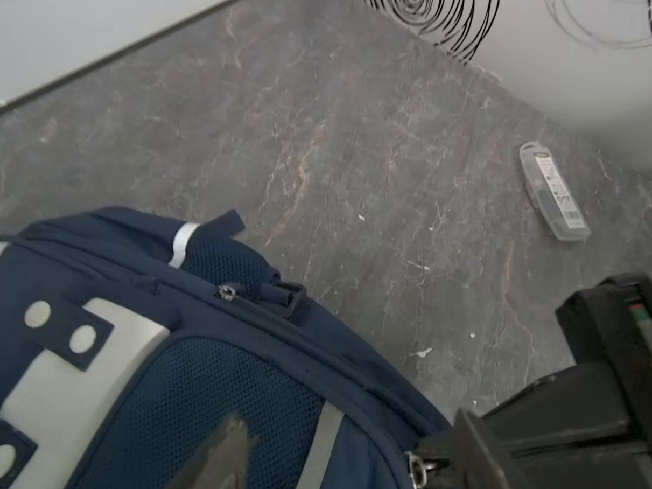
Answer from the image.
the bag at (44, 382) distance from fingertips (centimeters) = 20
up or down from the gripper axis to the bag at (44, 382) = down
